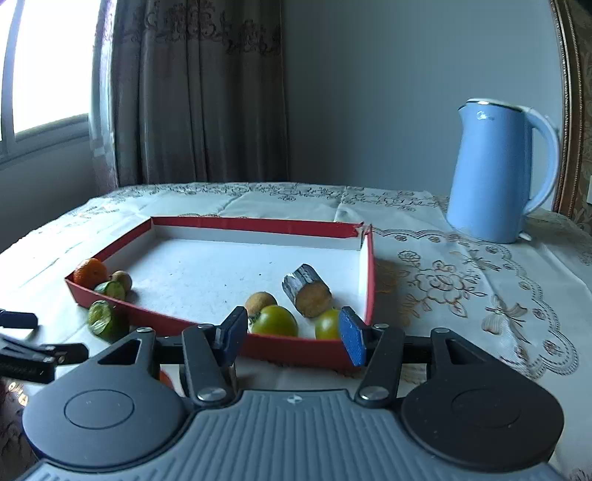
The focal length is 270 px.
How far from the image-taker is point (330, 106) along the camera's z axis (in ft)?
3.720

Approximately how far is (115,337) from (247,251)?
0.196m

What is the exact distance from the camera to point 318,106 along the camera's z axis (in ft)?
3.827

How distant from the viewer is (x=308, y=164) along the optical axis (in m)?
1.311

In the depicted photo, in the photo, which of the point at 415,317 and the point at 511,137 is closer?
the point at 415,317

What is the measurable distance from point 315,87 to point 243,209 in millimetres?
944

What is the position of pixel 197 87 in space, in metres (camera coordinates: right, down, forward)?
(-0.355, -0.588, 0.862)

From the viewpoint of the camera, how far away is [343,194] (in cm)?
57.2

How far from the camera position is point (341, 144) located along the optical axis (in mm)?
1179

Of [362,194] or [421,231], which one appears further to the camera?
[362,194]

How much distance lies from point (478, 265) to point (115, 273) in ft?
1.436

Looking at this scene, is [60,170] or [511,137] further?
[60,170]

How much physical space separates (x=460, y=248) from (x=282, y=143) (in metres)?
1.144

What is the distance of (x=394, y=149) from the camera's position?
1060 mm

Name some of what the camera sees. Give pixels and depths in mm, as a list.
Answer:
- blue electric kettle (499, 170): 332 mm
- shallow red box (296, 350): 177 mm
- cut cucumber (101, 320): 182 mm

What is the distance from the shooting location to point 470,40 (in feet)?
2.277

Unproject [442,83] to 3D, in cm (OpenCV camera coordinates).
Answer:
(59.2, -64.9, 84.5)

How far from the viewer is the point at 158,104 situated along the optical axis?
76.5 cm
